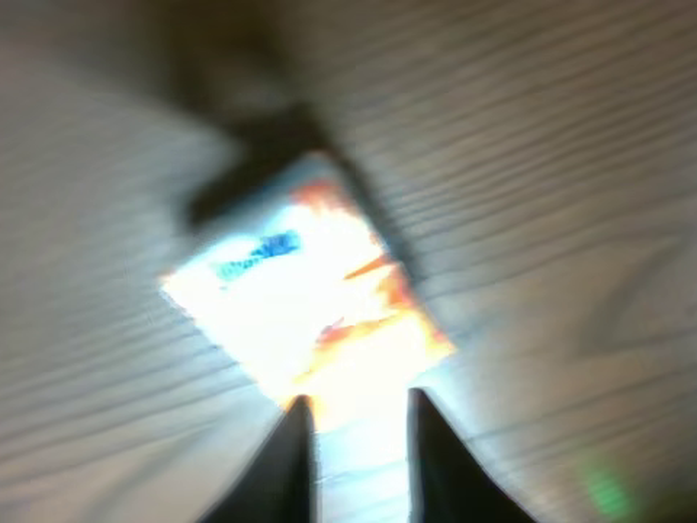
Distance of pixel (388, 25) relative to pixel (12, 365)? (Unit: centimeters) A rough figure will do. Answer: 16 cm.
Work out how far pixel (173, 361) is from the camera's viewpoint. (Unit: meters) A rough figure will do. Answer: 0.17 m.
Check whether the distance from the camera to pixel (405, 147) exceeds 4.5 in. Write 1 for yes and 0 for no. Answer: 1
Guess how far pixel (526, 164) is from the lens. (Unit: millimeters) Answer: 156 mm.
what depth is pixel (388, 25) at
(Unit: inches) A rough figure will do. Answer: 5 in.
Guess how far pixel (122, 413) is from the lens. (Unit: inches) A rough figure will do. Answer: 7 in.
